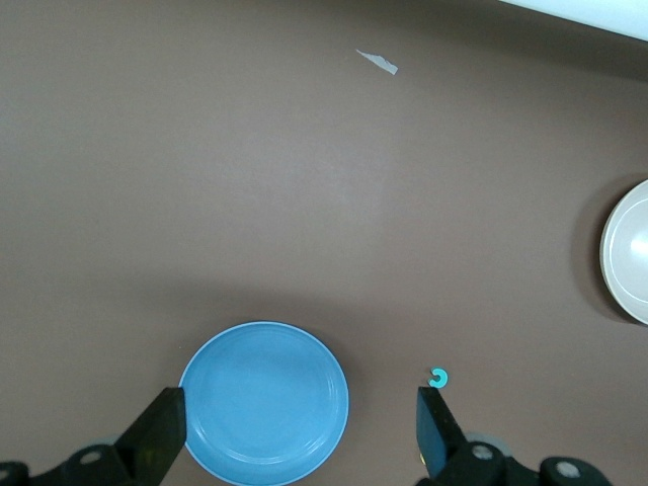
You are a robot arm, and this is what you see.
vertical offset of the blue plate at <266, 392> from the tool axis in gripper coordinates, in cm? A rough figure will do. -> down 14 centimetres
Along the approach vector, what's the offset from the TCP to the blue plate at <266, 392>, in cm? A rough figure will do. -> approx. 30 centimetres
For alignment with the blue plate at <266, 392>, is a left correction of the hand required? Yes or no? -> yes
